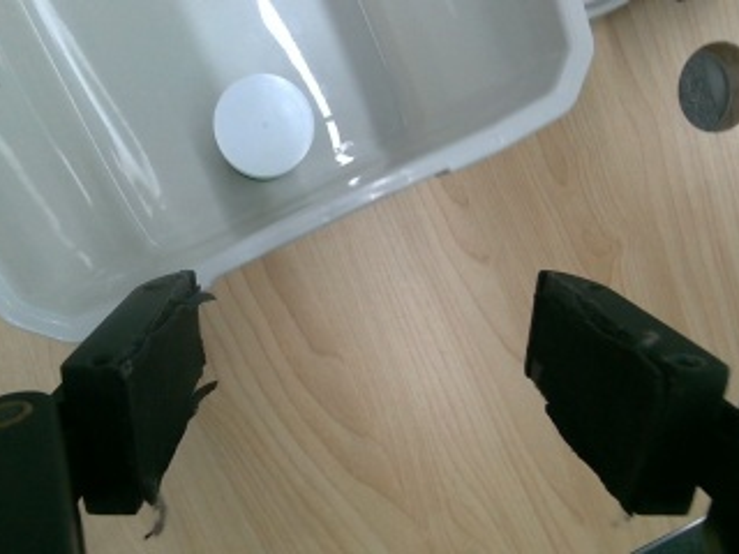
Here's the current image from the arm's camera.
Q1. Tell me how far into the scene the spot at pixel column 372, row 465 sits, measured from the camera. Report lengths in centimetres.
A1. 28.5 centimetres

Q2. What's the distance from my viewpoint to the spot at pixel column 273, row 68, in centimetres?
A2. 24.4 centimetres

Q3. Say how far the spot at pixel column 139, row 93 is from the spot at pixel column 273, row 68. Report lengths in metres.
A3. 0.066 metres

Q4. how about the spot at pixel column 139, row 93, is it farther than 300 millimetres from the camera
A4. no

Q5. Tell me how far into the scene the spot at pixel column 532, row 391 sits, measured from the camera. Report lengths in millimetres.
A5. 300 millimetres

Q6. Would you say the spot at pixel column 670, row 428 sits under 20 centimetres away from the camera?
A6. yes

